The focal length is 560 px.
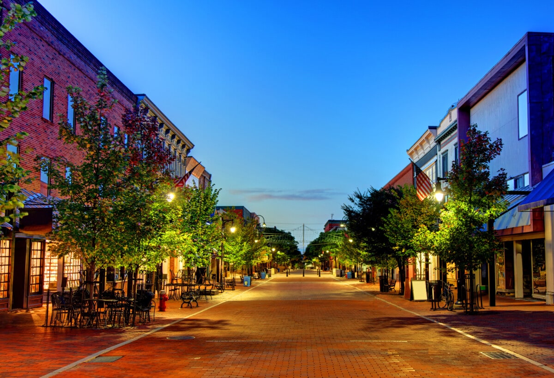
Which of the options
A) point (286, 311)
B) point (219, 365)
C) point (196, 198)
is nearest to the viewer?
point (219, 365)

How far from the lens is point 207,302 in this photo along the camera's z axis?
2806 cm

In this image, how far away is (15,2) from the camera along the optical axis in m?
22.1

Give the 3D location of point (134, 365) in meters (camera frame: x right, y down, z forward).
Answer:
(-2.78, 3.43, 10.92)

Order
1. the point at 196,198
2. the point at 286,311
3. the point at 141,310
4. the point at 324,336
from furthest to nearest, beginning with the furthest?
the point at 196,198 → the point at 286,311 → the point at 141,310 → the point at 324,336

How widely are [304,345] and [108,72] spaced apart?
922 inches

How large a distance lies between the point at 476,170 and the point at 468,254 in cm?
326

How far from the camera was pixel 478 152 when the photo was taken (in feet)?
71.4

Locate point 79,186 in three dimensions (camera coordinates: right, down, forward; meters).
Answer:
(-5.97, -0.08, 17.02)

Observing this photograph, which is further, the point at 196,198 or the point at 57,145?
the point at 196,198

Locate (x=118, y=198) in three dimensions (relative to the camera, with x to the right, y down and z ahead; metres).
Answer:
(-5.03, 0.31, 17.81)

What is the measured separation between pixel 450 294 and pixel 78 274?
59.0ft

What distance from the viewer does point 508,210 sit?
2398cm

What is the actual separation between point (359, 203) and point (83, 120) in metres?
23.2

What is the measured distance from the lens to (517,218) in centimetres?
2561

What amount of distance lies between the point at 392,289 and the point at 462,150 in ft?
62.6

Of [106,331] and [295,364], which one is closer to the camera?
[295,364]

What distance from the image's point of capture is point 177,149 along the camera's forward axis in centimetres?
5009

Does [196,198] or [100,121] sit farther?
[196,198]

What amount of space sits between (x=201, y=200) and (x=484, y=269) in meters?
16.4

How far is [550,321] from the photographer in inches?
695

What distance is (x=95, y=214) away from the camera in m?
16.7

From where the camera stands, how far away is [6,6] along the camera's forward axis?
2177 centimetres
